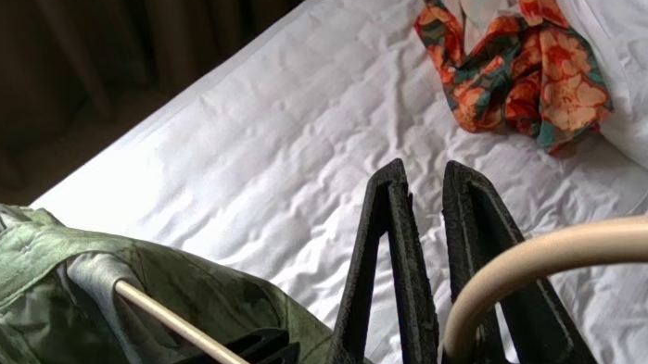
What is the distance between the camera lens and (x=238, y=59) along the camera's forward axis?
107.5cm

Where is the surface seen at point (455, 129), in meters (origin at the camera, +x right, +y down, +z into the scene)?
(0.219, -0.086, 0.973)

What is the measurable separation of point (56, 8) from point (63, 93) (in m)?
0.33

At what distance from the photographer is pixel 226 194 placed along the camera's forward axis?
90.1 centimetres

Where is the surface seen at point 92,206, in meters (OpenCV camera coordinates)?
(-0.329, 0.036, 0.890)

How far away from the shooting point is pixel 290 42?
1.08 meters

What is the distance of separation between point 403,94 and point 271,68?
0.23 m

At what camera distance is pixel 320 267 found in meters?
0.83

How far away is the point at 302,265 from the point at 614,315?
0.43 meters

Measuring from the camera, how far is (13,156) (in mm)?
1892

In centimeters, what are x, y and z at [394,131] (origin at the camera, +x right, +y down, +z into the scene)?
(11.6, -8.0, 96.7)

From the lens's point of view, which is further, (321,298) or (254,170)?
(254,170)

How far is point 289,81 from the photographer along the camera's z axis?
1.03 m

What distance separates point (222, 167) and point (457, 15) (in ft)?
1.63

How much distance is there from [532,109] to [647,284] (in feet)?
1.01

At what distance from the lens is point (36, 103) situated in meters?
1.87

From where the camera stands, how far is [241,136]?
3.161 feet

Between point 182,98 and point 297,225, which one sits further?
point 182,98

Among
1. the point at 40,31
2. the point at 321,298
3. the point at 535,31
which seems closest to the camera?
the point at 321,298

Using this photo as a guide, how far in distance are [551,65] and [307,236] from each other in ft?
1.50

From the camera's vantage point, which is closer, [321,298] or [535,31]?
[321,298]

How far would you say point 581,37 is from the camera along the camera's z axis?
93.4 cm

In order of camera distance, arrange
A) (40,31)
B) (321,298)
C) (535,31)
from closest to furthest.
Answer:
(321,298) < (535,31) < (40,31)
